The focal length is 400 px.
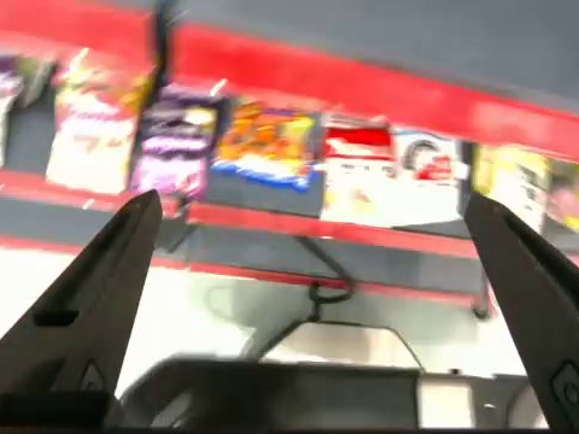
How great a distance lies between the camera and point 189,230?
3.272ft

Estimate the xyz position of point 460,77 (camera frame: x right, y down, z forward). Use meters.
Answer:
(0.126, -0.103, 0.294)

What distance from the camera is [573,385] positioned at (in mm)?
77

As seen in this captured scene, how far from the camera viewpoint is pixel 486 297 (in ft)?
3.848

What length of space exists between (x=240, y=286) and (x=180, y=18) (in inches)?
36.02

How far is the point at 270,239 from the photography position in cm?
106.7

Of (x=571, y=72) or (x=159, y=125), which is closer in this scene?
(x=571, y=72)

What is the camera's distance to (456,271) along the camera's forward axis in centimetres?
115.8

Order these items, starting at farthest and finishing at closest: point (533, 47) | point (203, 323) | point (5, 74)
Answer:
point (203, 323), point (5, 74), point (533, 47)

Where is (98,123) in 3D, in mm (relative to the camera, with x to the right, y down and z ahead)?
(-295, -144, 608)

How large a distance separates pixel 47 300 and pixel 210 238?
37.98 inches

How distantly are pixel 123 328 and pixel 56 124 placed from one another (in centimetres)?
64.9

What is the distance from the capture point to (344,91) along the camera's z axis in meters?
0.292

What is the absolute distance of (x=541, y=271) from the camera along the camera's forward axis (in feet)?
0.291

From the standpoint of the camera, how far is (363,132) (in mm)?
696

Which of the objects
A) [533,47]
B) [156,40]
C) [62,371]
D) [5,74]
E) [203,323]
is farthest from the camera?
[203,323]

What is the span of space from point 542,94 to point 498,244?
267 mm

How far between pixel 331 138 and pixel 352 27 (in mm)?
398

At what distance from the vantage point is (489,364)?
1.236 metres

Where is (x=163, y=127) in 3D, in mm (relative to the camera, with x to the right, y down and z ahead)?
(-205, -145, 642)

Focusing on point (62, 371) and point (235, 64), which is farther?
point (235, 64)

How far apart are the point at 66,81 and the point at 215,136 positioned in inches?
9.39

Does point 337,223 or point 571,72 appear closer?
point 571,72
